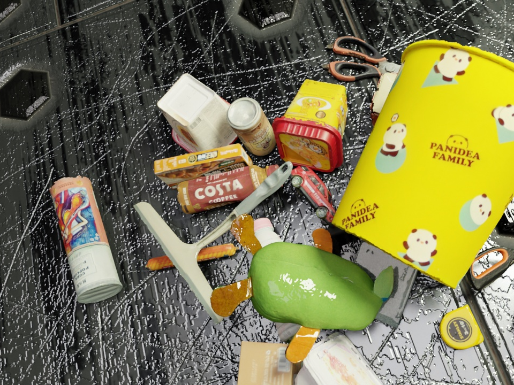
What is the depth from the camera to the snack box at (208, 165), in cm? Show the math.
Edge pixels: (157, 175), (249, 156)
Actual size across the line of sight ≈ 16.3 cm
Size in pixels = √((249 − 157)² + (175 − 156)²) = 94 px
Focal length ≈ 490 px
Distance = focal length × actual size ÷ size in pixels = 490 × 16.3 ÷ 94 = 85.0 cm
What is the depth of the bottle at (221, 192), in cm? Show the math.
Edge pixels: (177, 193), (277, 168)
Actual size across the line of sight ≈ 17.7 cm
Size in pixels = √((277 − 177)² + (193 − 168)²) = 103 px
Distance = focal length × actual size ÷ size in pixels = 490 × 17.7 ÷ 103 = 84.2 cm
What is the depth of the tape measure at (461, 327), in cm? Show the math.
Edge pixels: (450, 311), (467, 348)
Actual size across the line of sight ≈ 6.0 cm
Size in pixels = √((467 − 450)² + (348 − 311)²) = 41 px
Distance = focal length × actual size ÷ size in pixels = 490 × 6.0 ÷ 41 = 71.7 cm
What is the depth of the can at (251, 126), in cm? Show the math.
Edge pixels: (236, 99), (267, 154)
Actual size across the line of sight ≈ 10.7 cm
Size in pixels = √((267 − 236)² + (154 − 99)²) = 63 px
Distance = focal length × actual size ÷ size in pixels = 490 × 10.7 ÷ 63 = 83.2 cm
